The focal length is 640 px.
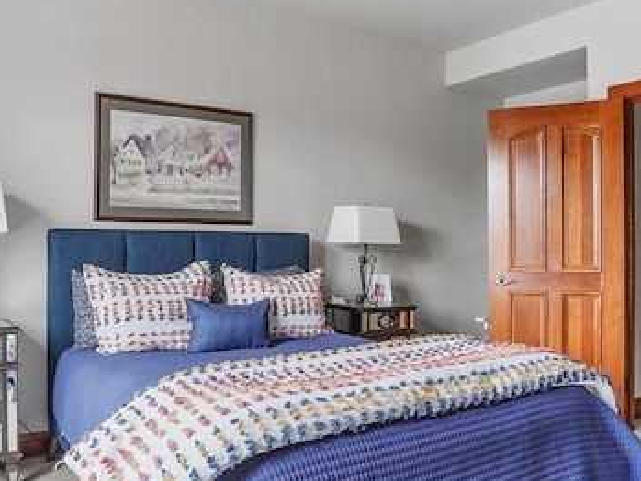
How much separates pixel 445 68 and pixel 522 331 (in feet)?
7.25

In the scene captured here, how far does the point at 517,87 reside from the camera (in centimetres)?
530

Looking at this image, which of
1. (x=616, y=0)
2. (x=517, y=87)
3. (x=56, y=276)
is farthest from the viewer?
(x=517, y=87)

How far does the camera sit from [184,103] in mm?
3866

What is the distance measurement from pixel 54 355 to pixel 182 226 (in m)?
1.04

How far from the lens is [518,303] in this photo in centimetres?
435

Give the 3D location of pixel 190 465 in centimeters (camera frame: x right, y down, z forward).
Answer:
(-32, 54, 154)

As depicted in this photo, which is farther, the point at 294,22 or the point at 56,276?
the point at 294,22

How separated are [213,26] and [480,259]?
292cm

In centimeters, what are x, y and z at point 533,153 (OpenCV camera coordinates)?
(140, -57, 430)

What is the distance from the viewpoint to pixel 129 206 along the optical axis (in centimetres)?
366

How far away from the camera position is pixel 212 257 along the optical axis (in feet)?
12.4

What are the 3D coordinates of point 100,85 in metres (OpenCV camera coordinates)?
(-1.23, -0.87, 3.58)

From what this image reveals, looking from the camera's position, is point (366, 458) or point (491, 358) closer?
point (366, 458)

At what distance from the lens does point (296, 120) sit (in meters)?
4.37

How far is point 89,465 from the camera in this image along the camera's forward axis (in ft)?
5.79

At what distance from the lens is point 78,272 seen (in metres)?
3.30

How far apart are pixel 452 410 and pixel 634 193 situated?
292 centimetres

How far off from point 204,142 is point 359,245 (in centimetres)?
137

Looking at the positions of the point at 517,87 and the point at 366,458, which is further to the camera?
the point at 517,87

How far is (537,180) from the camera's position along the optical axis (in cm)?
428

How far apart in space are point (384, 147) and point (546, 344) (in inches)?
71.0

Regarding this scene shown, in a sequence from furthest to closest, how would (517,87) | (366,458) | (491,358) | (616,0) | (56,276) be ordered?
(517,87)
(616,0)
(56,276)
(491,358)
(366,458)
